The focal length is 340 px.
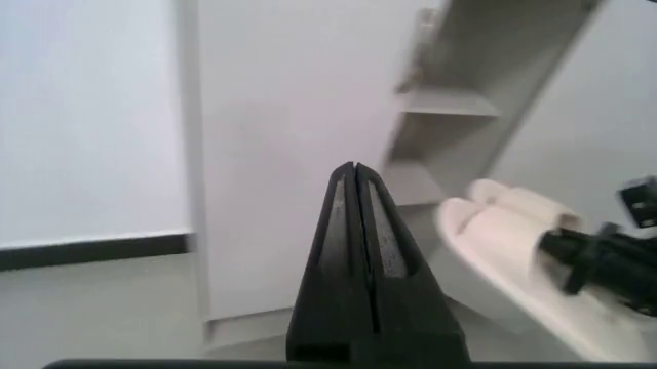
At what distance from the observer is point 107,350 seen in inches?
21.61

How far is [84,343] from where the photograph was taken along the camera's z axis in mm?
542
